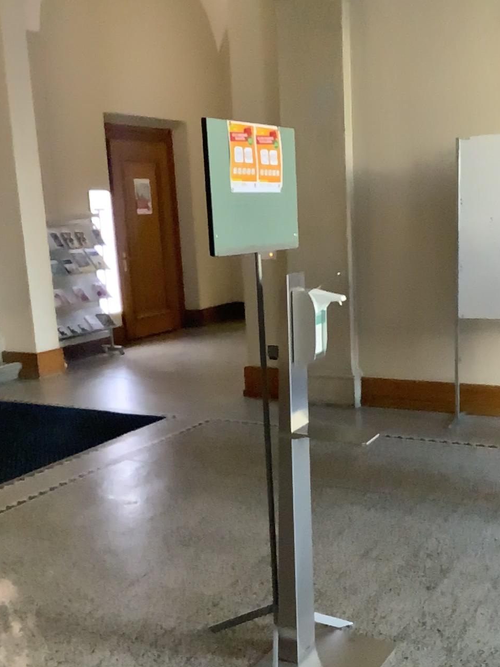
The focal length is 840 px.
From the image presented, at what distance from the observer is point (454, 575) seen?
3409 millimetres

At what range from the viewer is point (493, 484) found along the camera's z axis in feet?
14.7

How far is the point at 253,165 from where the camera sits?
8.93 feet

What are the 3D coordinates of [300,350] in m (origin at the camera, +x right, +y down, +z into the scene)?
(0.16, 0.05, 2.63)

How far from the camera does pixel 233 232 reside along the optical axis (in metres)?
2.75

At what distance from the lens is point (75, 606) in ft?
11.0

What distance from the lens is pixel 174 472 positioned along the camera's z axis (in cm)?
497

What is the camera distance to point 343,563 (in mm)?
3571

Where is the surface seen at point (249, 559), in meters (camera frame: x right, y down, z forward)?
(0.00, 1.01, 3.72)

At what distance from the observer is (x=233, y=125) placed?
270 centimetres

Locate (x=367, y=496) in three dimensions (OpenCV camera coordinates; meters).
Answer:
(0.62, 0.86, 4.37)

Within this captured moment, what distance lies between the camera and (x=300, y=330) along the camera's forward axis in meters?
2.64
